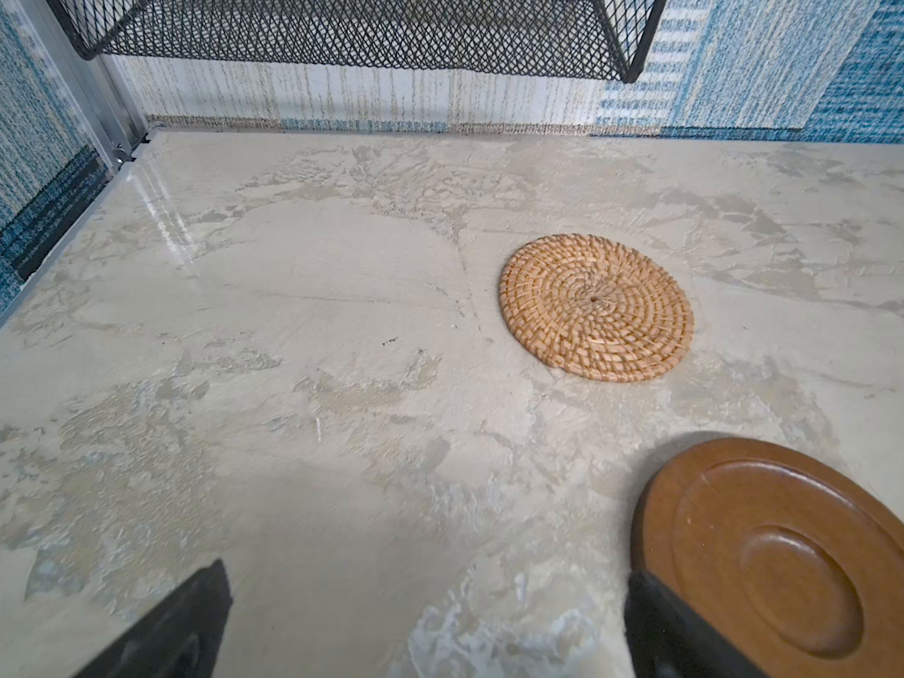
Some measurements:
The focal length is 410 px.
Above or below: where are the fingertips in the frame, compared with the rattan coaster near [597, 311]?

below

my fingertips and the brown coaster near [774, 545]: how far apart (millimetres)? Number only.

152

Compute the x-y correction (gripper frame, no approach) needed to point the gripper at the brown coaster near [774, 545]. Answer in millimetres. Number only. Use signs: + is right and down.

(137, 45)

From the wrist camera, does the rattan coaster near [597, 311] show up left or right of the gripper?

right

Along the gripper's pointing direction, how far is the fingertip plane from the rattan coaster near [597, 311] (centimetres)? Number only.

15.6

